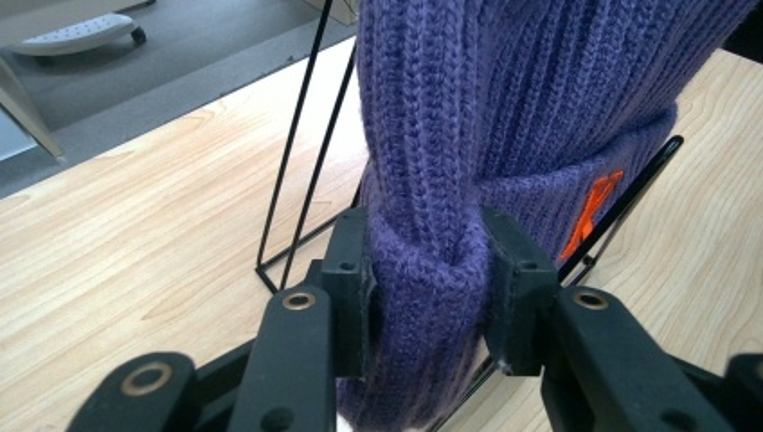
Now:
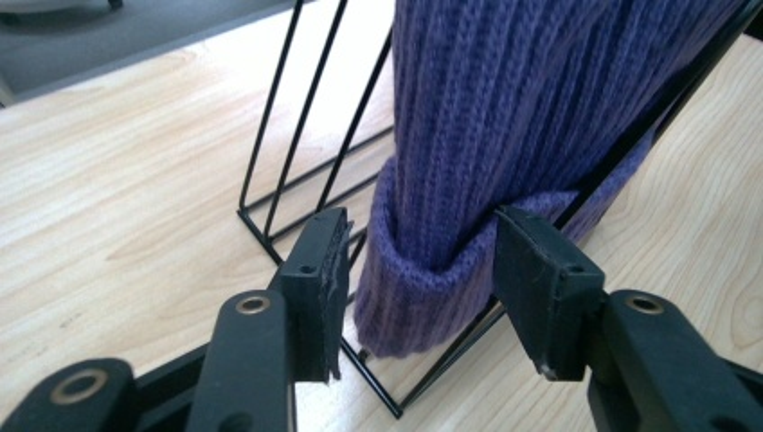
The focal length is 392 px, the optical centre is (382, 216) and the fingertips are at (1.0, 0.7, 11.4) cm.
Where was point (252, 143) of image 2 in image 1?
[270, 197]
